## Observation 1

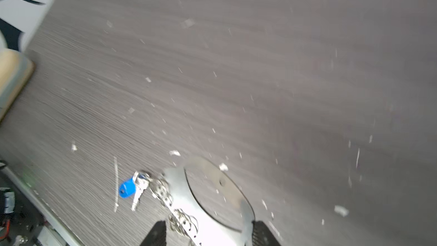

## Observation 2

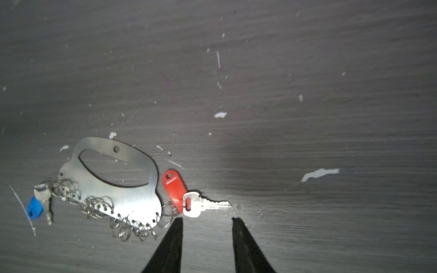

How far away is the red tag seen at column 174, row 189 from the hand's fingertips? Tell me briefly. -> approx 88 mm
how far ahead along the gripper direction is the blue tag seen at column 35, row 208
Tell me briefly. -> Approximately 88 mm.
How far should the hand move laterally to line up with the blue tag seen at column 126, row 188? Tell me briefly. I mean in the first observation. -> Around 125 mm to the left.
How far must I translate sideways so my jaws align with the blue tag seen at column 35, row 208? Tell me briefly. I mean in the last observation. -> Looks like 238 mm to the left.
